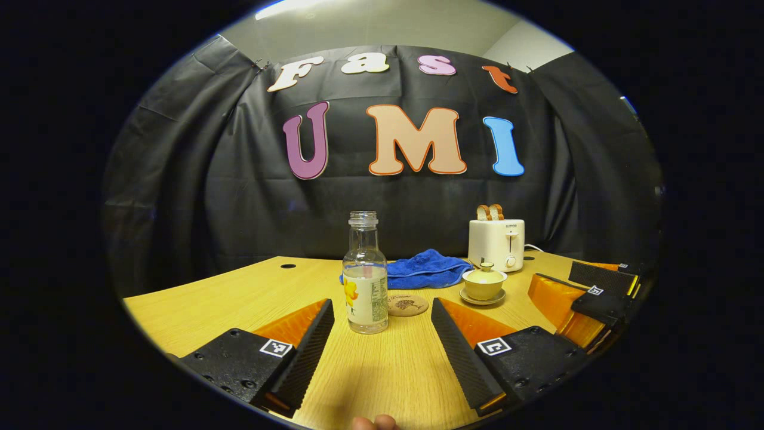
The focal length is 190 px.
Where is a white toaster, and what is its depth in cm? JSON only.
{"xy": [497, 236], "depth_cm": 41.4}
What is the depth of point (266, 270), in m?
0.531
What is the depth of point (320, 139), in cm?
61.9
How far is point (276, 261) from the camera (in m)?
0.650
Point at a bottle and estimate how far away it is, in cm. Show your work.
Pixel: (364, 261)
Edges: (342, 272), (386, 272)
Apparent span = 386 − 342 = 44 px
Actual span ≈ 5.5 cm
Distance = focal length × actual span / apparent span = 190 × 5.5 / 44 = 23.8 cm
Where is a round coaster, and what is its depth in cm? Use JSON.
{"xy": [407, 305], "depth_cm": 32.6}
